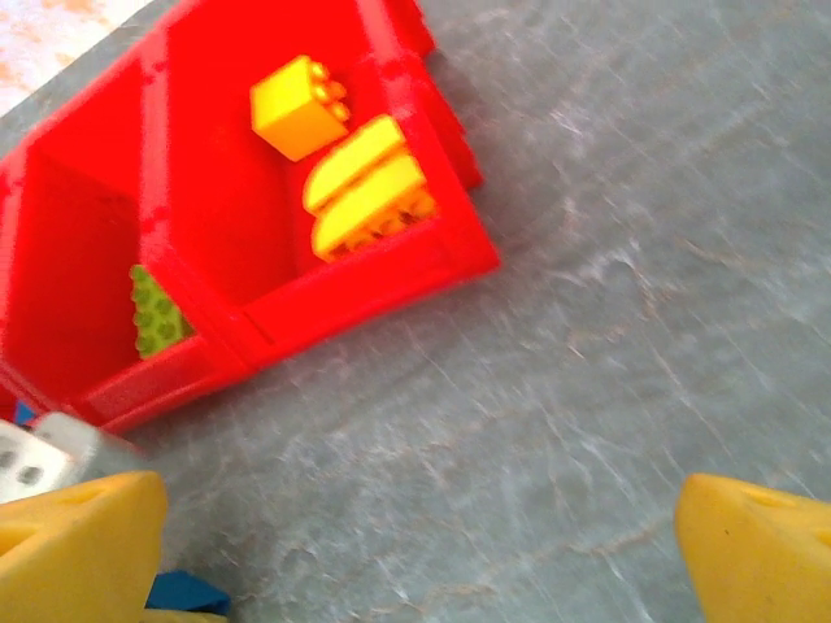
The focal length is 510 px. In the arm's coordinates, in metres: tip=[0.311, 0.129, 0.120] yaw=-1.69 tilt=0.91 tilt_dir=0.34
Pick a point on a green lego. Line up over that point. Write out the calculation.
Green lego: at (162, 327)
Spot straight below the gripper: (570, 488)
Offset right in the picture ≈ -0.205 m
Offset up in the picture ≈ 0.083 m
Picture right, in the arm's axes = (cos(yaw), sin(yaw)) = (cos(-1.69), sin(-1.69)) = (-0.119, -0.993)
Picture up, in the arm's axes = (-sin(yaw), cos(yaw)) = (0.993, -0.119)
Move = offset right · picture right + offset up · picture up = -0.205 · (-0.119, -0.993) + 0.083 · (0.993, -0.119) = (0.107, 0.194) m
Target = tip + move = (0.311, 0.129) + (0.107, 0.194) = (0.418, 0.323) m
Length of the move = √(0.107² + 0.194²) = 0.222 m
Lined up to begin with (within 0.02 m)? 0.222 ≥ 0.02, so no
